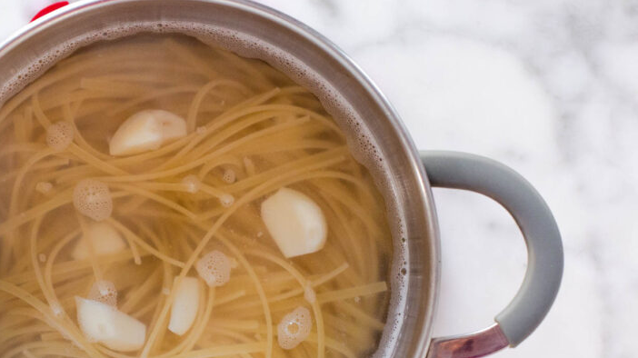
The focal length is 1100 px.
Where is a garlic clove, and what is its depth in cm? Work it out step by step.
Pixel: (145, 132)
Endpoints: (108, 145), (184, 120)
Apparent span = √((184 - 108)² + (145 - 120)²) = 80 px
Actual span ≈ 3.5 cm
Distance from the camera = focal length · actual span / apparent span = 1100 · 3.5 / 80 = 48.1 cm
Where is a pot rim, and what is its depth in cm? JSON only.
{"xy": [420, 204], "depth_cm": 44.9}
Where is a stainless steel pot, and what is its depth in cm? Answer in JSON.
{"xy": [273, 45], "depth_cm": 46.2}
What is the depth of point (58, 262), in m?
0.48
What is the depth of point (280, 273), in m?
0.49
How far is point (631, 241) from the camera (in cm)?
53.0
